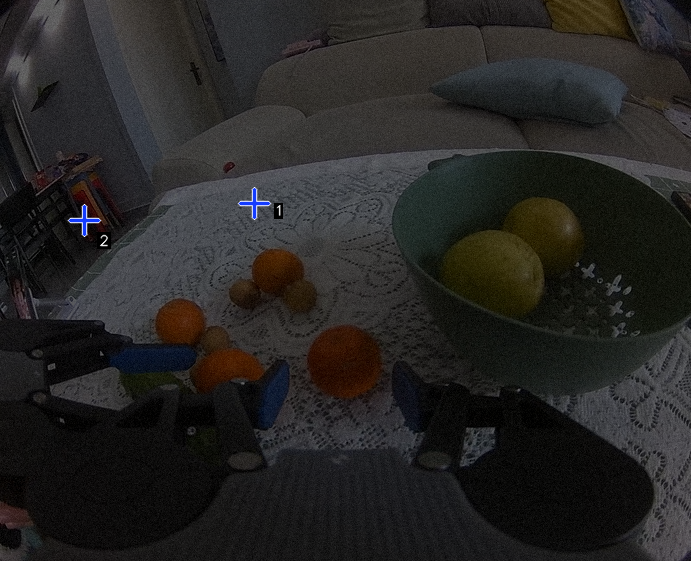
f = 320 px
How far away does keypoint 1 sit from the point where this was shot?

48.6 cm.

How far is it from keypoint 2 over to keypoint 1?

262.4 cm.

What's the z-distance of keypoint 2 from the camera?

206.5 cm.

